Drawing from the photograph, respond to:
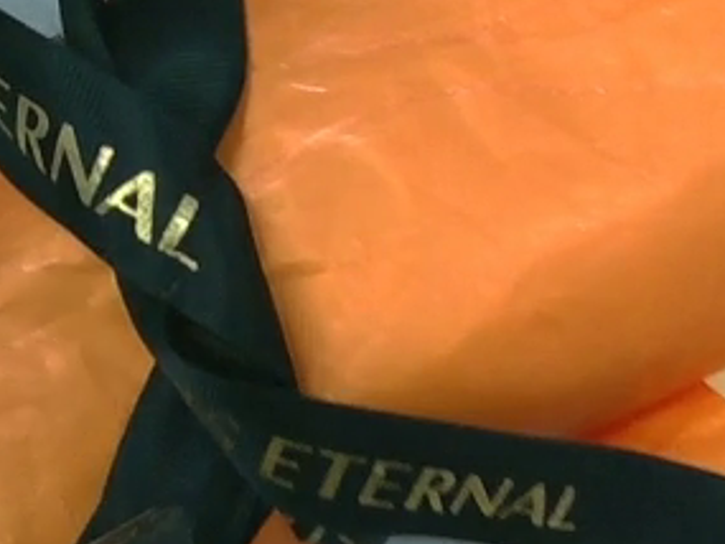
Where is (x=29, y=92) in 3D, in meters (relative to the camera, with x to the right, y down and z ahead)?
(-0.048, -0.026, 0.159)

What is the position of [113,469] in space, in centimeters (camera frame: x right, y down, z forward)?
(-4.0, 3.2, 16.5)

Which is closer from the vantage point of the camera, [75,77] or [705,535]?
[75,77]

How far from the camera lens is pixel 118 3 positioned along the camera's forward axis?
17.6cm

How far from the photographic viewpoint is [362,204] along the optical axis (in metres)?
0.170

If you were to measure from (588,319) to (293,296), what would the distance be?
5.1 cm

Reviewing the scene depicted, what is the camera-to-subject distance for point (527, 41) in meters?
0.173

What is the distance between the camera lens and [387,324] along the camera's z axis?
16.7 cm

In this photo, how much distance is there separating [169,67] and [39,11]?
78mm

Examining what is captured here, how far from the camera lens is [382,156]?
17.1cm

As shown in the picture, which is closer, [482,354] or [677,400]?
[482,354]

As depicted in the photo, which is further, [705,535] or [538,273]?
[705,535]

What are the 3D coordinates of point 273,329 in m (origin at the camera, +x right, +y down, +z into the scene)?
(-0.014, 0.009, 0.161)

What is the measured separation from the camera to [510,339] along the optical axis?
0.170 metres

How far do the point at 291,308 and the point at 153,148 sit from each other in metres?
0.032

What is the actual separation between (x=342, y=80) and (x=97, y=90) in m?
0.038

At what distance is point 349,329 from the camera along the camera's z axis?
16.7 cm

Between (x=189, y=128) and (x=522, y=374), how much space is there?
6.8cm

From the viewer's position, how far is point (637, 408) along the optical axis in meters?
0.192

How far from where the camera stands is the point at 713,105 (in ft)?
0.558

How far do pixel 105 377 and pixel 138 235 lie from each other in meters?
0.029
